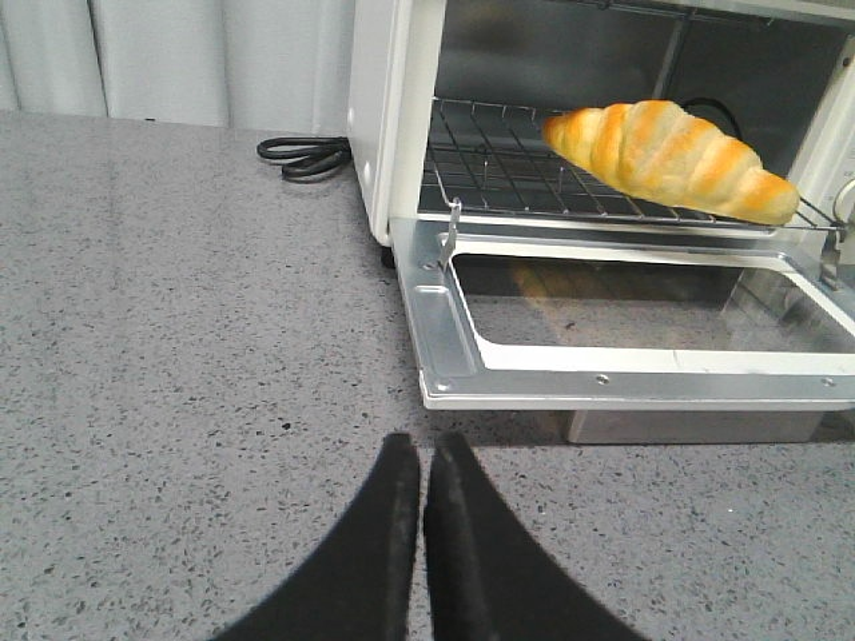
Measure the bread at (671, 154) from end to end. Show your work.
Real size: about 15.1 cm
Edge pixels: (545, 120), (794, 187)
Apparent size = sqrt((794 - 545)^2 + (187 - 120)^2) = 258 px
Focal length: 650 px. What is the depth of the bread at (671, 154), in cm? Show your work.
Depth = focal length * real size / apparent size = 650 * 15.1 / 258 = 38.0 cm
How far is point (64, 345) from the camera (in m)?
0.33
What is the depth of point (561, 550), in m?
0.26
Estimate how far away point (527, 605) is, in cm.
6.3
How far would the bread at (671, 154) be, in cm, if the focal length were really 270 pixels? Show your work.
Depth = focal length * real size / apparent size = 270 * 15.1 / 258 = 15.8 cm
